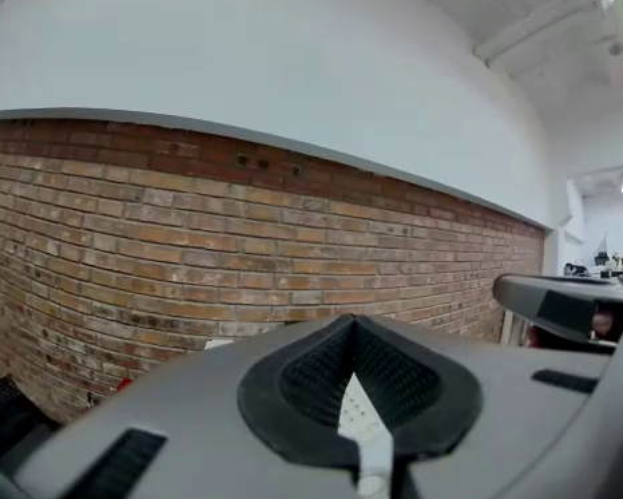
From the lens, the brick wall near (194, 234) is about 25.8 inches away.
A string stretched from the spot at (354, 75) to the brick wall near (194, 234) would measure 32.9 inches.
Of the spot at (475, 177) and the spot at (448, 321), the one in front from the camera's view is the spot at (475, 177).
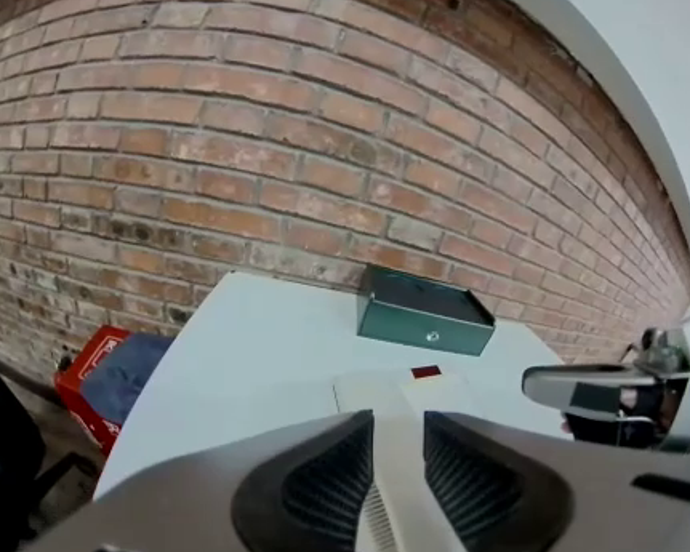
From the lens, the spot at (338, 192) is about 17.2 inches away.
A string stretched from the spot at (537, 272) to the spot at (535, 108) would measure 16.7 inches.
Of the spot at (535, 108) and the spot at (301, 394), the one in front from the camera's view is the spot at (301, 394).
